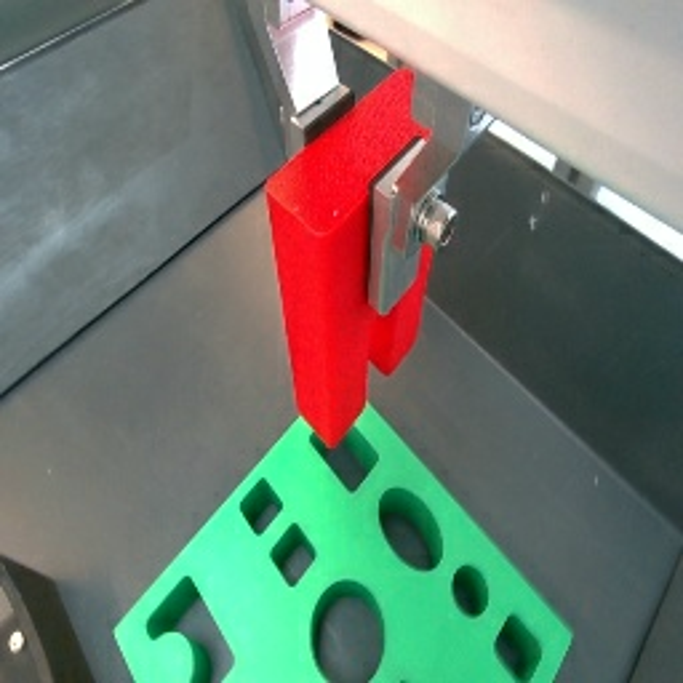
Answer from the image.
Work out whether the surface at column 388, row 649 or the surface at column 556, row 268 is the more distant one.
surface at column 556, row 268
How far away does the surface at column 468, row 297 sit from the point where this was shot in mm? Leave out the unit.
431
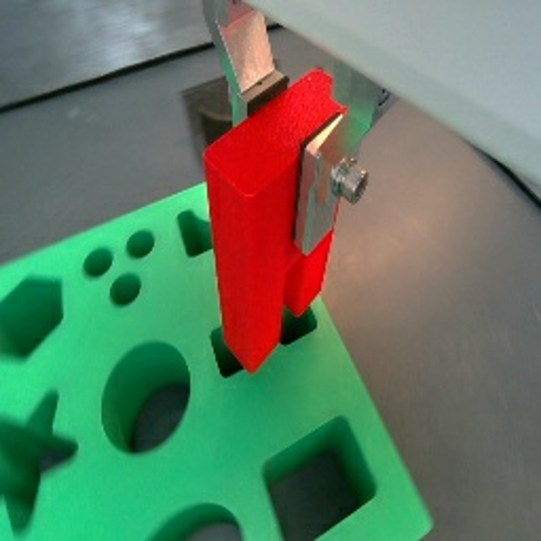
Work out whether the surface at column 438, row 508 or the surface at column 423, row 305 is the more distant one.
surface at column 423, row 305
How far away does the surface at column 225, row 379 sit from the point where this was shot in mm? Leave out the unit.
197
